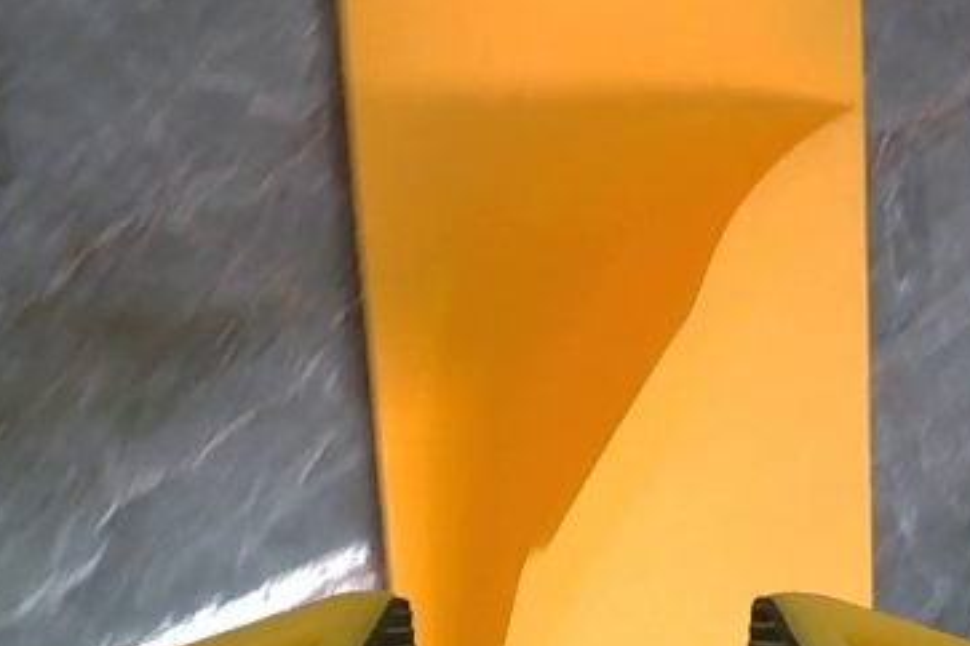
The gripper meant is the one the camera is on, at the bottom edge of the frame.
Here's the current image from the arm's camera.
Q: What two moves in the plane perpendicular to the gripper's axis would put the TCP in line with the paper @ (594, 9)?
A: 0.1 in right, then 1.5 in up
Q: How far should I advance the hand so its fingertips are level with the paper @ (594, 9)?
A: approximately 3.1 in
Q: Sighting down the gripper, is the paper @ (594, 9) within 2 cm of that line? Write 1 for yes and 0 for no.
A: 0
